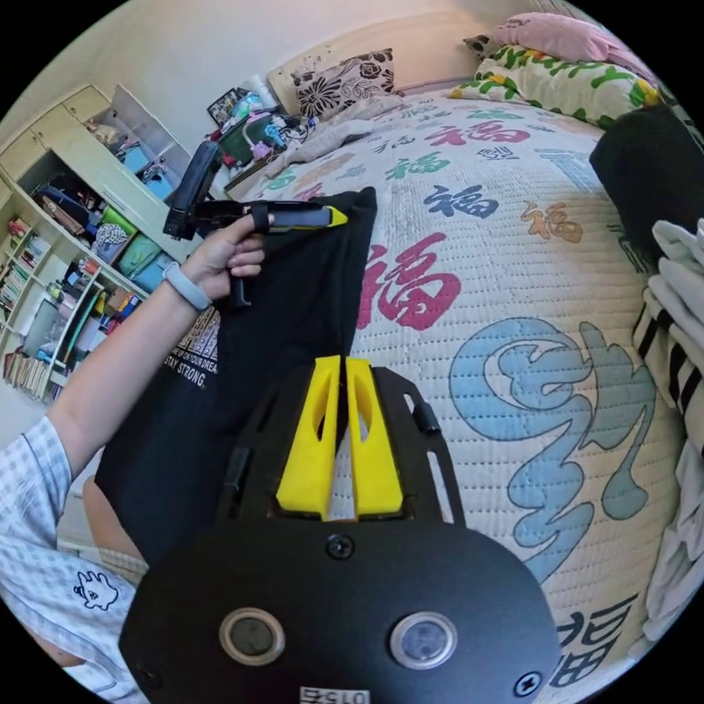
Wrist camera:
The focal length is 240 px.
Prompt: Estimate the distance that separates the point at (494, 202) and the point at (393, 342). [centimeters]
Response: 22.6 cm

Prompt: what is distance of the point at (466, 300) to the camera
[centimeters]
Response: 18.4 cm

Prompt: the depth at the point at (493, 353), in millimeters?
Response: 155 mm

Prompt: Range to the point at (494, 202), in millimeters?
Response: 225 mm

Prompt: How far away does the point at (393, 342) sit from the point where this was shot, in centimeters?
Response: 19.7 cm

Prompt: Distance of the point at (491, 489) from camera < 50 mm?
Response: no

